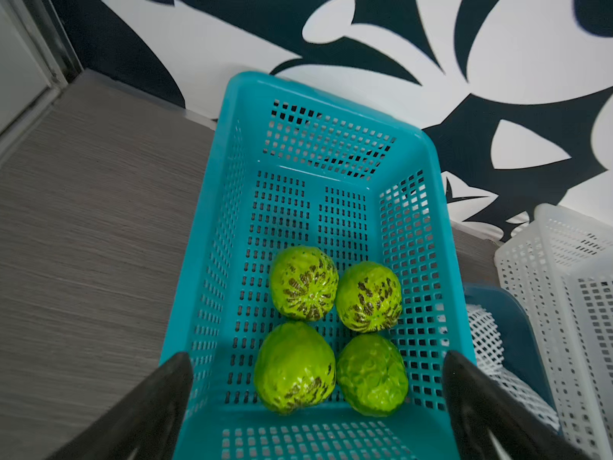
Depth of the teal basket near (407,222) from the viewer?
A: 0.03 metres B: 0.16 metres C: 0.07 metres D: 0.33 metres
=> D: 0.33 metres
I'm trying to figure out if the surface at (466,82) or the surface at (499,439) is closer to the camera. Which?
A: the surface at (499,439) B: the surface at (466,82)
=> A: the surface at (499,439)
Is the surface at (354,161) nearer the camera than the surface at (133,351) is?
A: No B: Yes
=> A: No
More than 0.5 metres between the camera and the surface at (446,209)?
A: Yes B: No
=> B: No
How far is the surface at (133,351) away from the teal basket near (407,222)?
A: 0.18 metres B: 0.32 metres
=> B: 0.32 metres
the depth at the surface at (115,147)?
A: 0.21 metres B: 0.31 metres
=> B: 0.31 metres
